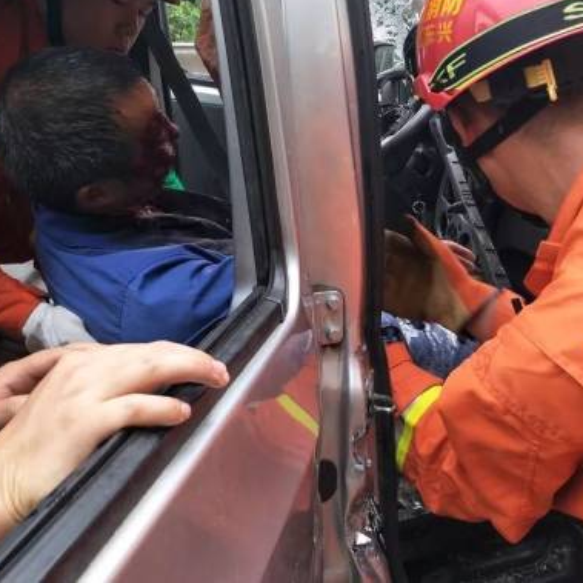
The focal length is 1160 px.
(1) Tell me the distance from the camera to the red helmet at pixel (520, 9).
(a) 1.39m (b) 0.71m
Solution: (a)
